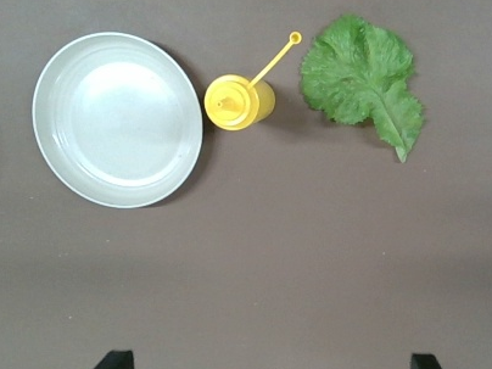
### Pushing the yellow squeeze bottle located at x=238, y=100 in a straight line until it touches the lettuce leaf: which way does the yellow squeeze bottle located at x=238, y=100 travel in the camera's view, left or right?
right

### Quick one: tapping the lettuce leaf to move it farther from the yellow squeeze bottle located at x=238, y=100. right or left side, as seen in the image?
left

